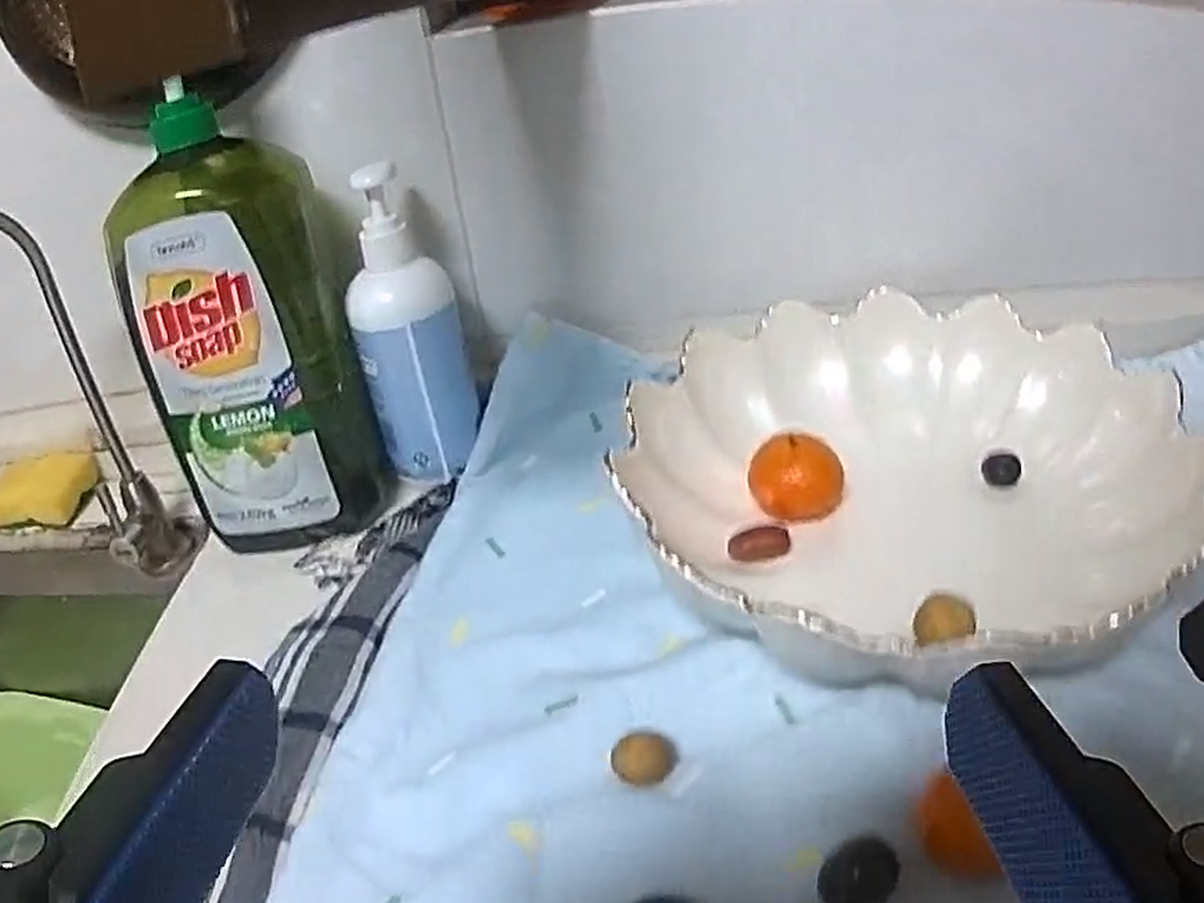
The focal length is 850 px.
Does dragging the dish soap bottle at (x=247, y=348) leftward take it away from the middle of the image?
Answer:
yes
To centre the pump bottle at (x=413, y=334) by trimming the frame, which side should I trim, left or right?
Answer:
right
